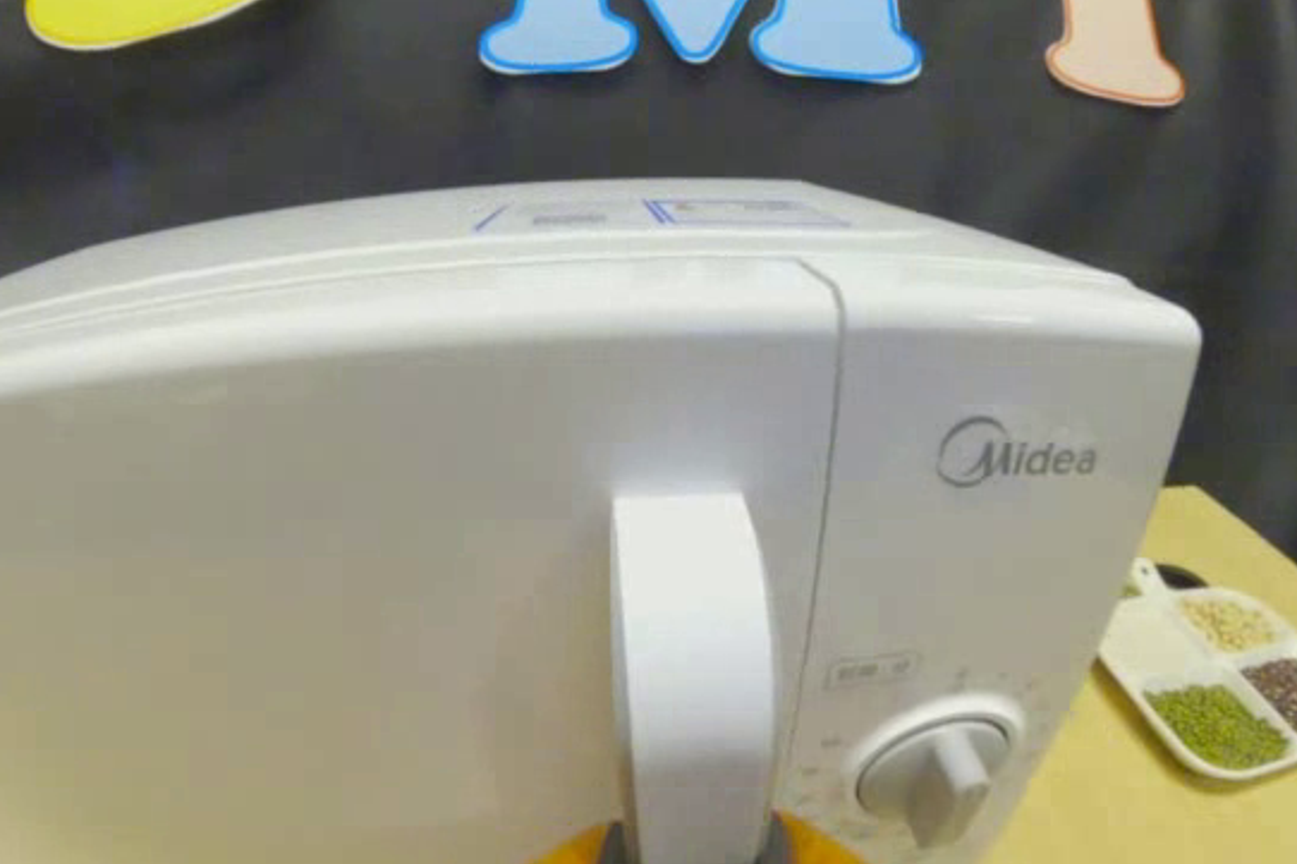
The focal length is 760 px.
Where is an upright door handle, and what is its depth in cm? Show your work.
Location: (692, 716)
Edge pixels: (628, 742), (774, 733)
Size in the image = sqrt((774 - 628)^2 + (742 - 733)^2) = 146 px
Real size: about 2.0 cm
Distance = focal length * real size / size in the image = 760 * 2.0 / 146 = 10.4 cm
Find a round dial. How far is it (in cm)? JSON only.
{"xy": [939, 769], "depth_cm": 15.5}
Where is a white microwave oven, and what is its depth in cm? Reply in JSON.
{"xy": [305, 597], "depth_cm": 12.3}
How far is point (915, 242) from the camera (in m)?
0.16
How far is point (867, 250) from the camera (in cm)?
14.1
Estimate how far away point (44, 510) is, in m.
0.11
